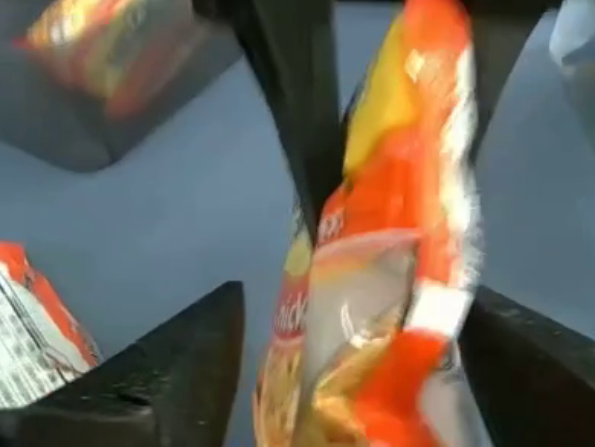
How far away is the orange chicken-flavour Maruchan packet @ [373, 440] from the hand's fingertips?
1.3 in
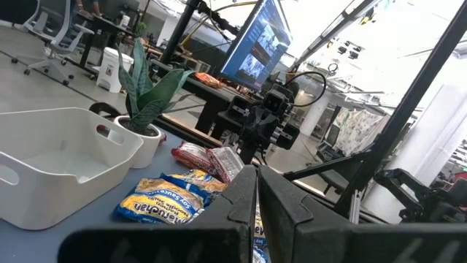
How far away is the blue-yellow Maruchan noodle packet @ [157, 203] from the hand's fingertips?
11.5 in
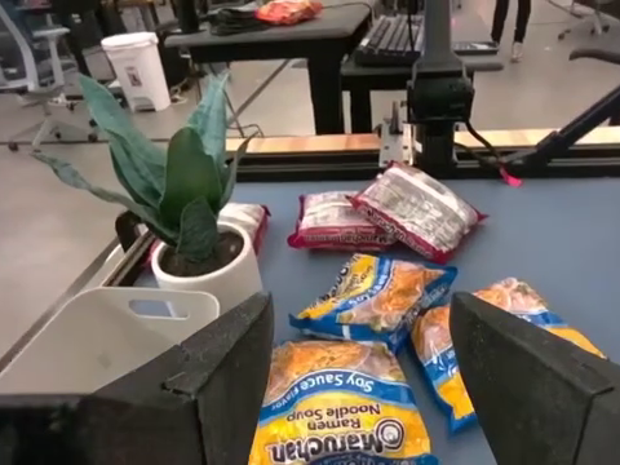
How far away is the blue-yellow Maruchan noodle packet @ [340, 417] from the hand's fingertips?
8.7 in
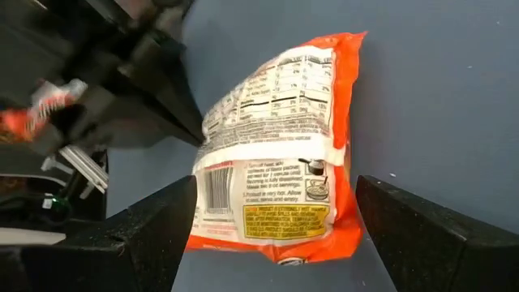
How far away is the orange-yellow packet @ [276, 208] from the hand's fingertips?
0.5 in
